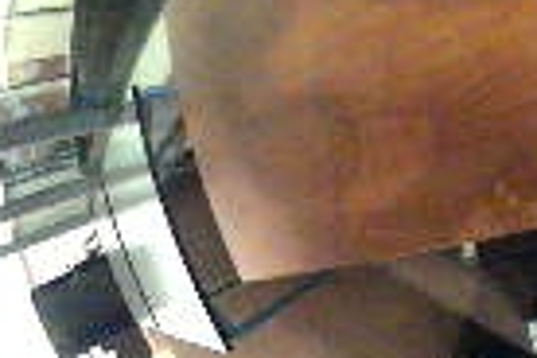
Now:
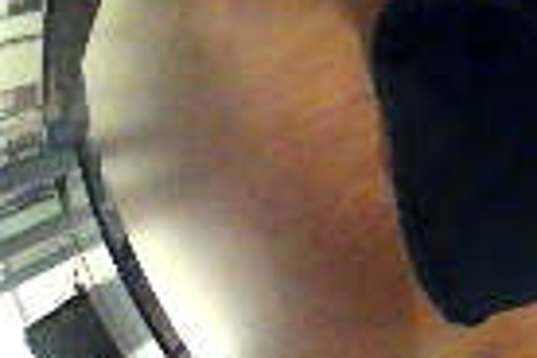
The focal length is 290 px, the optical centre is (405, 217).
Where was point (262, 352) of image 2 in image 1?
[317, 221]
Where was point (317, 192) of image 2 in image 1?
[397, 69]
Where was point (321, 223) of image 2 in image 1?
[396, 90]
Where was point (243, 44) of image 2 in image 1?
out of view
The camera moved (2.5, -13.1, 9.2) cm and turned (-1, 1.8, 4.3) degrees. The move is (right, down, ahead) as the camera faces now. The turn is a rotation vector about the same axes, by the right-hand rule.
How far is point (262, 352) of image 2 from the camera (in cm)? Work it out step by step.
Match in image 1: (317, 221)
Lens distortion: too large to triangulate
Depth by eye ≈ 26.6 cm
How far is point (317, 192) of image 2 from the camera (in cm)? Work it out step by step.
Match in image 1: (397, 69)
Lens distortion: too large to triangulate
Depth by eye ≈ 16.8 cm
